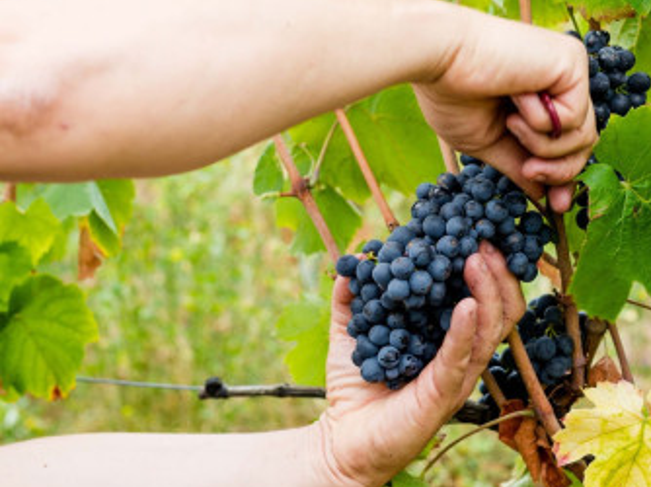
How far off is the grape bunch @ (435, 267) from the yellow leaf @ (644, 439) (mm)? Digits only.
160
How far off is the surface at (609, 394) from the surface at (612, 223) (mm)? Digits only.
99
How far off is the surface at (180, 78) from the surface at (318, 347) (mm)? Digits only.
467
